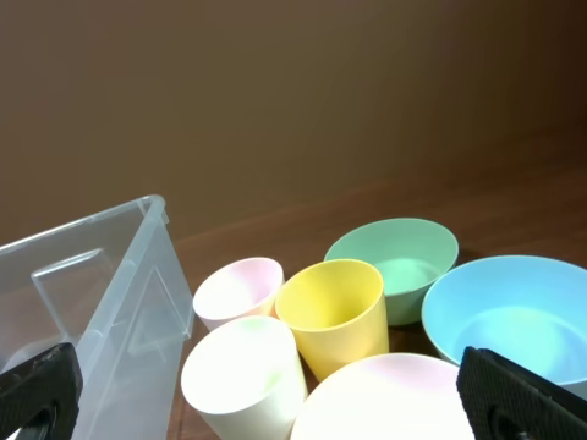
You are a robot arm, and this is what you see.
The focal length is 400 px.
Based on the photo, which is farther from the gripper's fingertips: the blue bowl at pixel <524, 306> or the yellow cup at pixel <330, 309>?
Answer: the blue bowl
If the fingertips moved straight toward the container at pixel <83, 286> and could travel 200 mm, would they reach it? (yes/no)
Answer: no
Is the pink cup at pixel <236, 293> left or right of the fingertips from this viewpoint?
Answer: left
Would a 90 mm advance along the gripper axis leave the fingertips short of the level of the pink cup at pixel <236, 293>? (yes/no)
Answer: yes
